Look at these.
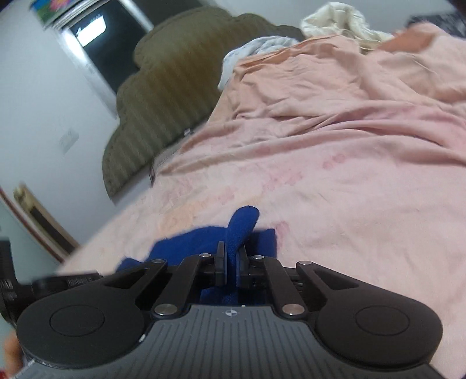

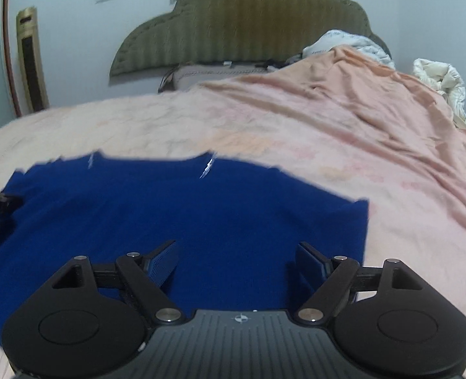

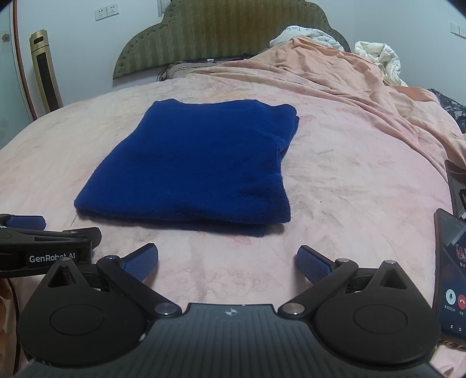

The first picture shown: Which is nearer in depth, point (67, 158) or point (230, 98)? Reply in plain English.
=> I'd say point (230, 98).
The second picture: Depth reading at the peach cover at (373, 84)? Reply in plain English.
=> 49.2 cm.
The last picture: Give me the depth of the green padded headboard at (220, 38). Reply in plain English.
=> Estimated at 124.8 cm.
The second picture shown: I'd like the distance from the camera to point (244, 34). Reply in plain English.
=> 121.3 cm.
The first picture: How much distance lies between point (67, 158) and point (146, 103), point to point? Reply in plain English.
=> The distance is about 67.6 cm.
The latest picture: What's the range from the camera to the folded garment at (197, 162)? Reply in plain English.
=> That's 21.4 cm.
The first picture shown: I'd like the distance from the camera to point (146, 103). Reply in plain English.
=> Depth: 124.6 cm.
